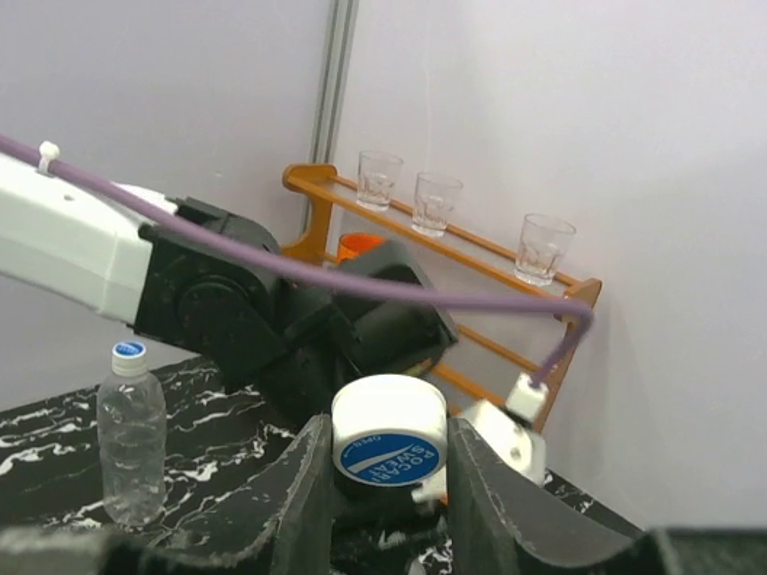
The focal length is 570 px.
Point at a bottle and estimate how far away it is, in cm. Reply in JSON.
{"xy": [130, 398], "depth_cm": 54.2}
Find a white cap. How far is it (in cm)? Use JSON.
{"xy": [130, 363], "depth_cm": 52.6}
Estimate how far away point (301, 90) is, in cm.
90.2
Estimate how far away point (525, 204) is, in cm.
76.6
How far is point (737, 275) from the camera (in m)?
0.63
